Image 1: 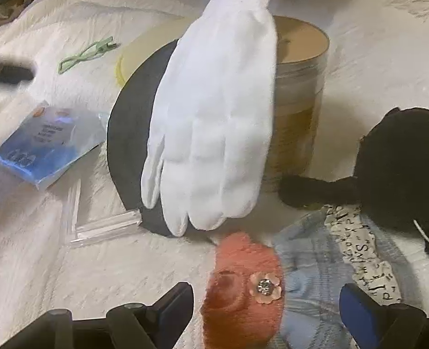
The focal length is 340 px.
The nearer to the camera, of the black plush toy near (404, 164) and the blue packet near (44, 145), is the black plush toy.
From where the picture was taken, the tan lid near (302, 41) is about 18.5 cm away.
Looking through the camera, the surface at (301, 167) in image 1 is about 23.1 cm away.
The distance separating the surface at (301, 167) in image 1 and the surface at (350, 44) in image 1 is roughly 17.3 cm.
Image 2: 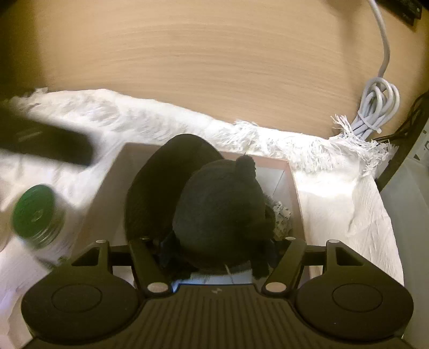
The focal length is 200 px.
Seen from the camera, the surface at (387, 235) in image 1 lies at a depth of 19.6 cm.
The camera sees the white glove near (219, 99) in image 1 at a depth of 17.0 cm.
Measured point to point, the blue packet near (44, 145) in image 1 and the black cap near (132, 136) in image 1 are 9.5 cm apart.
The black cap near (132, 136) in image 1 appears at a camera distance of 23.6 cm.
